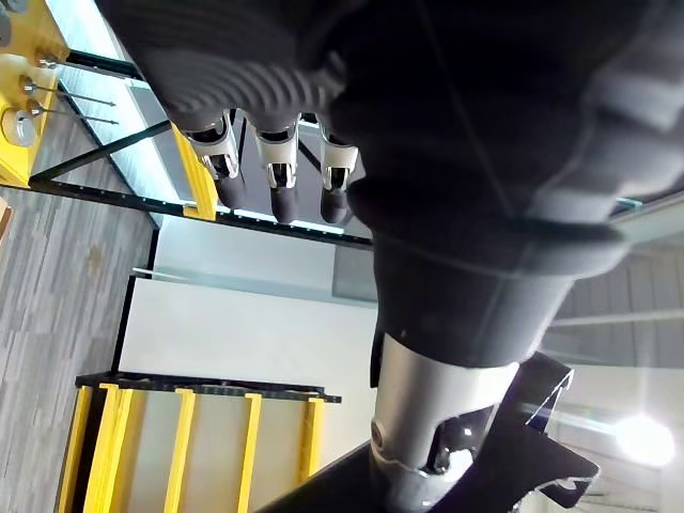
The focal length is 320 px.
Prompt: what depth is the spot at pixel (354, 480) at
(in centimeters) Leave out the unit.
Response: 10.5

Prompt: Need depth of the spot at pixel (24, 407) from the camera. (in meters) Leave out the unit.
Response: 1.219

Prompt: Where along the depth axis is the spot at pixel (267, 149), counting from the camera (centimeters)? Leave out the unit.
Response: 15.3

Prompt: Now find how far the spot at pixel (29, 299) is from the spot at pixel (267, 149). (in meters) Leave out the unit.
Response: 1.539

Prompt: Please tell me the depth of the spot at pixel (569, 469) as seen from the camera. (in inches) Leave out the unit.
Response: 5.4

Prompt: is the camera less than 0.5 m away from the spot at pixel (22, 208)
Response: no

